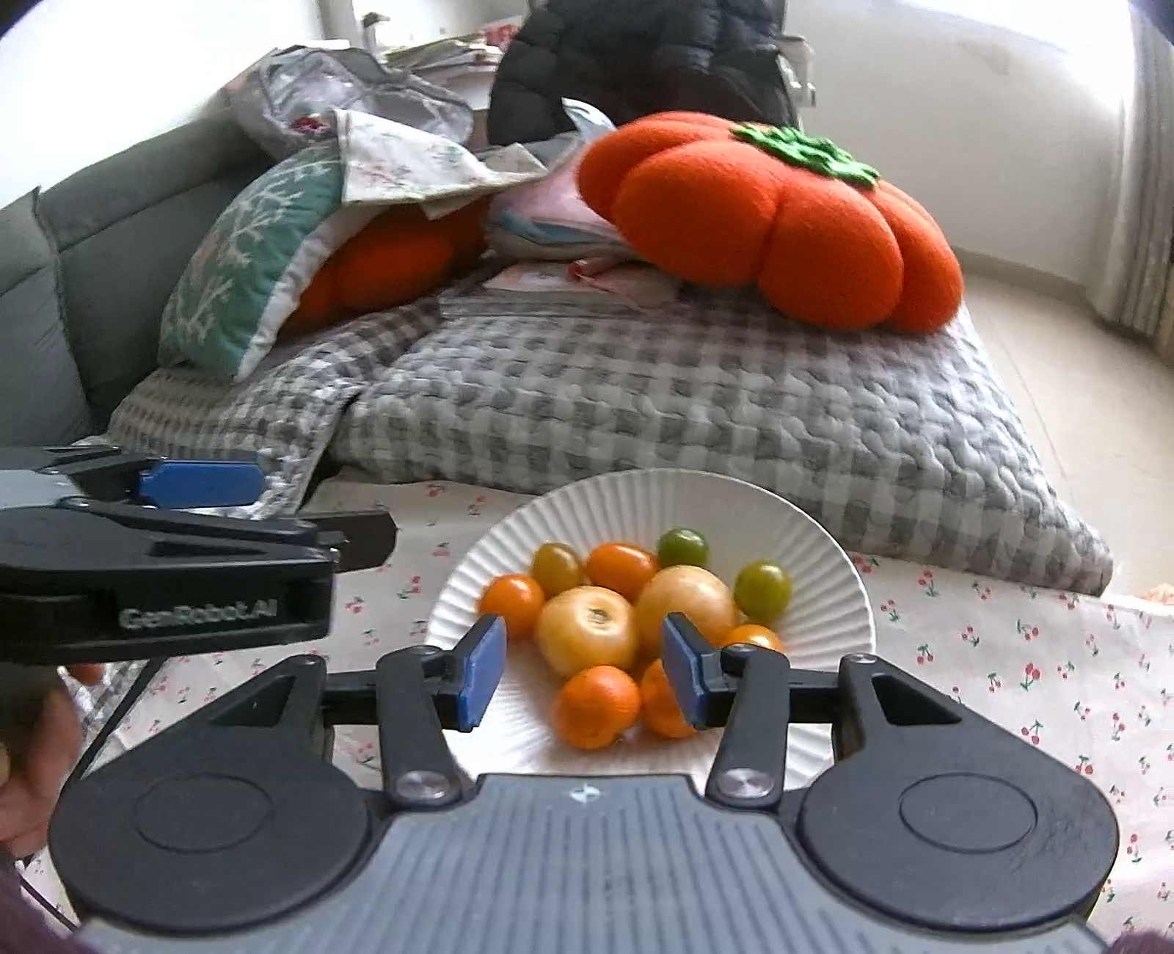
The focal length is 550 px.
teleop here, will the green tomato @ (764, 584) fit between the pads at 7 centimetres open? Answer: Yes
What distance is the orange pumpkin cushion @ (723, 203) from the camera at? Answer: 33.3 centimetres
